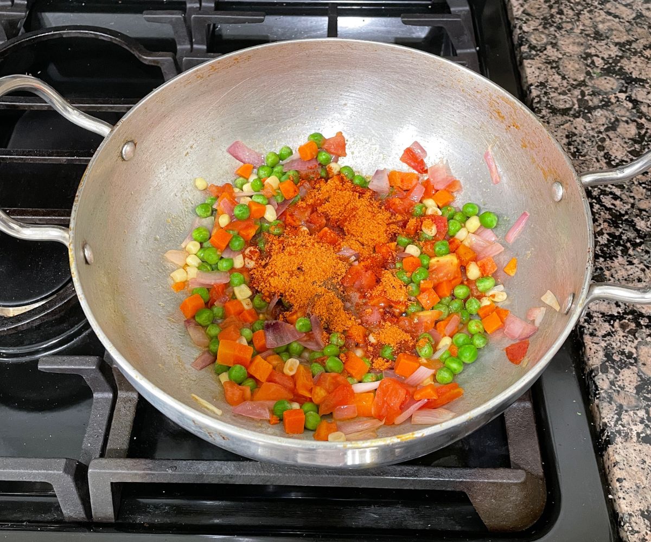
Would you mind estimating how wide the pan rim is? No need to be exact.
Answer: About 10in.
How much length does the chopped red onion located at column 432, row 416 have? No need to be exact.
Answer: About 1in.
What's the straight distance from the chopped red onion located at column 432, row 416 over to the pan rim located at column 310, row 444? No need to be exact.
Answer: About 4in.
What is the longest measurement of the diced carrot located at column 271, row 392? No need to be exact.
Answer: About 1in.
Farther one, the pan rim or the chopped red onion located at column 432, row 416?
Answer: The chopped red onion.
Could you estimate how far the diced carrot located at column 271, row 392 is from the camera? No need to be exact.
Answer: About 22in.
